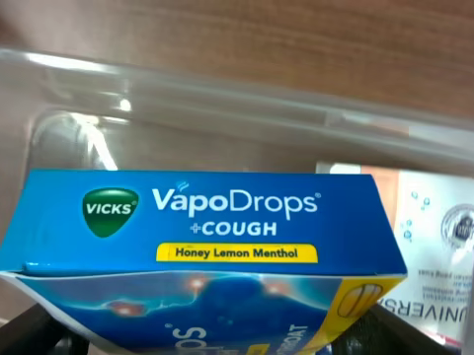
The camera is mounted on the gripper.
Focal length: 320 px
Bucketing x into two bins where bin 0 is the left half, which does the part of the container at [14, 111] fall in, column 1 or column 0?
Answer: column 0
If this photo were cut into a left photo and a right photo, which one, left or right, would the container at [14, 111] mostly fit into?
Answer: left
